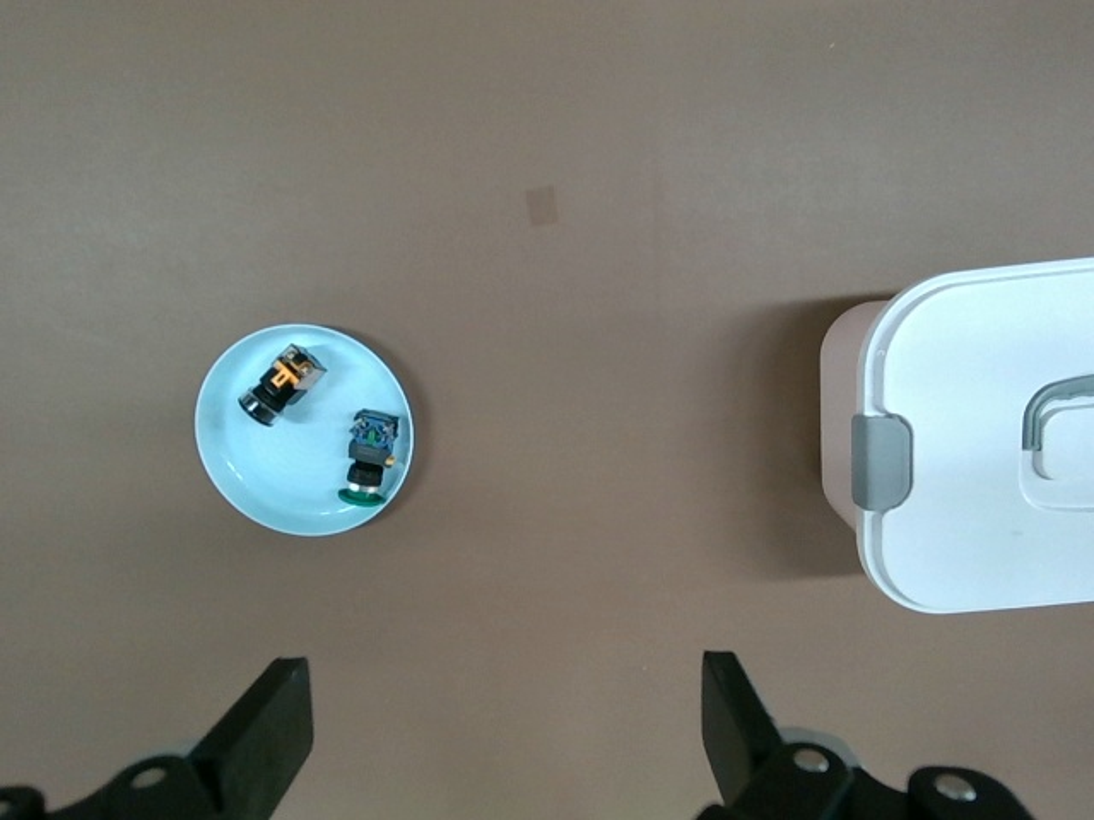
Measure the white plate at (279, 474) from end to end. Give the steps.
True size ≈ 18.5 cm
Edge pixels: (195, 430), (412, 430)
Apparent size = 412 − 195 = 217 px
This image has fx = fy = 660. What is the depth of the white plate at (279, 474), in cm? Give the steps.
Depth = focal length × true size ÷ apparent size = 660 × 18.5 ÷ 217 = 56.3 cm
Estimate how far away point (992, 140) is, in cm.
54.2
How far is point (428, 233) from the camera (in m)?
0.549
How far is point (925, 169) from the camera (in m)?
0.546
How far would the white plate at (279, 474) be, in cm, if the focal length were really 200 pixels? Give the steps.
Depth = focal length × true size ÷ apparent size = 200 × 18.5 ÷ 217 = 17.1 cm
